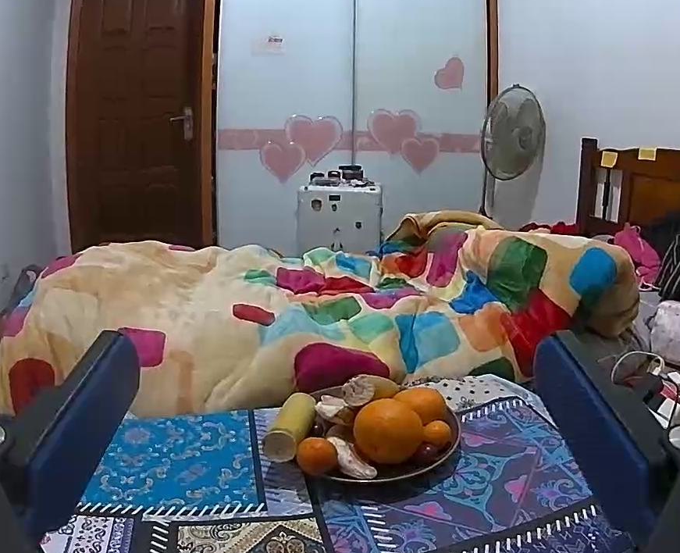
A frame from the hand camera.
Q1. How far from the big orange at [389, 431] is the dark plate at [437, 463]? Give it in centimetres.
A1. approximately 5.8 cm

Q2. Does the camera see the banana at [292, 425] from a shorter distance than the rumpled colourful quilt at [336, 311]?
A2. yes

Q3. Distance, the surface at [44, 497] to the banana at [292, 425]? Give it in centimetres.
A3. approximately 39.2 cm

